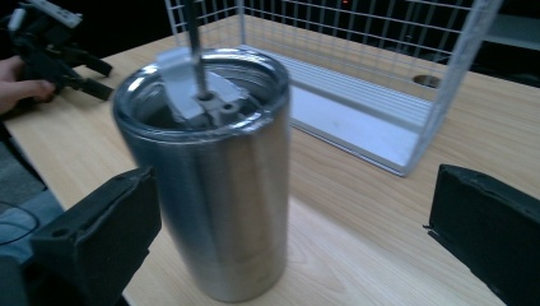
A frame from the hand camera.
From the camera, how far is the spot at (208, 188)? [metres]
Estimated at 0.126 metres.
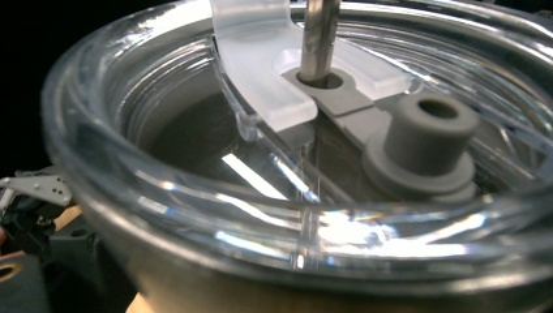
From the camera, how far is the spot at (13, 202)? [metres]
Estimated at 0.364 metres.
